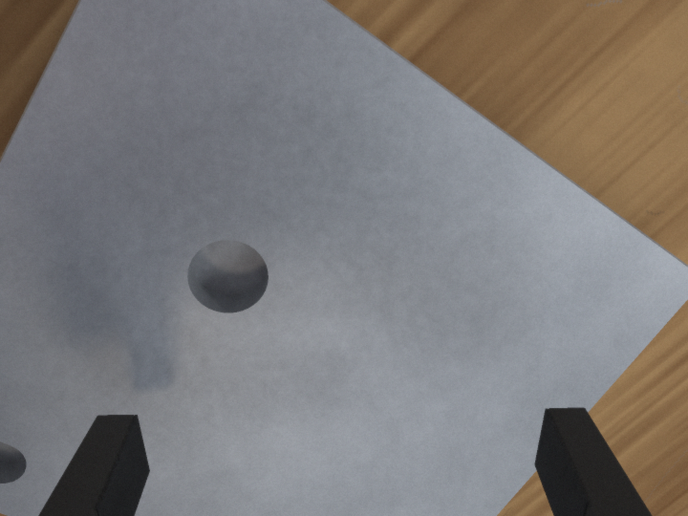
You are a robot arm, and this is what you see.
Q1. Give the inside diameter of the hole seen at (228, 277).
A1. 2.0 cm

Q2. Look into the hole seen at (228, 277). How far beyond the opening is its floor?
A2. 1.1 cm

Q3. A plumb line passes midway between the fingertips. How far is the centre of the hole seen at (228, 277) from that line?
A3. 4.1 cm

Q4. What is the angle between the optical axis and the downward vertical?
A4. 23 degrees

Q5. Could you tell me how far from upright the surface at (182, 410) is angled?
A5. 90 degrees

